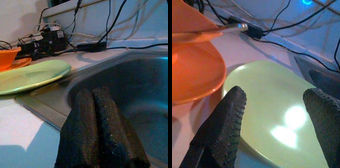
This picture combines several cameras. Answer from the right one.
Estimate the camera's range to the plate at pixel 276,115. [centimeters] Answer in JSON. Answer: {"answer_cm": 19.9}
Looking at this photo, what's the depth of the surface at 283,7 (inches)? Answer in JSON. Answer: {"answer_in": 19.7}
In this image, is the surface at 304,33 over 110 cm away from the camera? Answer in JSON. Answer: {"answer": false}
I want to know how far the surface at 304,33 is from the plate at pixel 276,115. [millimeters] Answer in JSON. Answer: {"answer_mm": 461}
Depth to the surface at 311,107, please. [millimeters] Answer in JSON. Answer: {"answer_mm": 93}
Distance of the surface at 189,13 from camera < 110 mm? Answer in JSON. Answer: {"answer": false}
